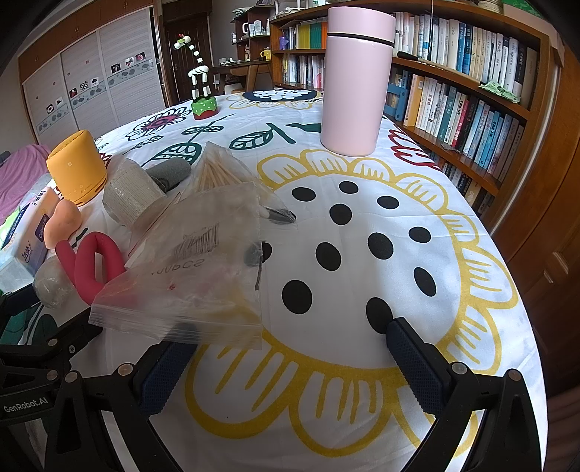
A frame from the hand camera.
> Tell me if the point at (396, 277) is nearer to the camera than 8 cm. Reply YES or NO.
NO
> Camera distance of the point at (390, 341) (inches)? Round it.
Approximately 4 in.
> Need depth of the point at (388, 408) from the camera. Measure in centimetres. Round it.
The camera is 8 cm from the point at (388, 408).
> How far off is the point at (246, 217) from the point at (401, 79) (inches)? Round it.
I'd say 35 in.
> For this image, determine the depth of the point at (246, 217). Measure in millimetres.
Depth: 128 mm.
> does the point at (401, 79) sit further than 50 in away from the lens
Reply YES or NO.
NO
